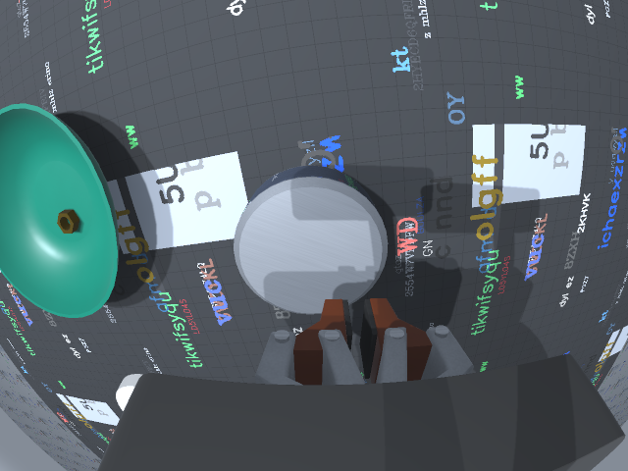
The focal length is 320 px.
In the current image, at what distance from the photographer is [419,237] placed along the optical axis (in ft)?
0.668

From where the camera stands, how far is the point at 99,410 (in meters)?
0.307

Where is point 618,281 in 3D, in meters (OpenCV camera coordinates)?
(0.328, 0.049, 0.228)

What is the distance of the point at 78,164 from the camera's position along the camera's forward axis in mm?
173

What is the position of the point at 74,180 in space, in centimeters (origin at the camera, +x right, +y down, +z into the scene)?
(-17.0, -3.9, 17.8)

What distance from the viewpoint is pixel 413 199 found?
19.2cm

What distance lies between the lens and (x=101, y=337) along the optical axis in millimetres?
245

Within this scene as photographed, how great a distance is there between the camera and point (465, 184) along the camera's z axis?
188mm

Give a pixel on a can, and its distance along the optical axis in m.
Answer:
(310,239), 0.164 m

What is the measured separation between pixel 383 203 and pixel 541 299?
0.182m

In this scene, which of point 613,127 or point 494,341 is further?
point 494,341

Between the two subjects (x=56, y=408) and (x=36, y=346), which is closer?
(x=36, y=346)

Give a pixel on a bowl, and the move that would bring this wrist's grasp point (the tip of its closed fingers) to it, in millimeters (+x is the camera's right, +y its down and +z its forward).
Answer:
(34, 205), offset (-239, -58, 66)

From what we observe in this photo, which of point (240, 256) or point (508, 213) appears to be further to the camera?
point (508, 213)

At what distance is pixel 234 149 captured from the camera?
0.178 m

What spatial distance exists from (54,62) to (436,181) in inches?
10.77

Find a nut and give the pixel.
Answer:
(65, 223)

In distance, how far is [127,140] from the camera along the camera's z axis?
0.567 ft

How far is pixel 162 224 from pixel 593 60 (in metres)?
0.335

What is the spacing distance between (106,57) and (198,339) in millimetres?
221
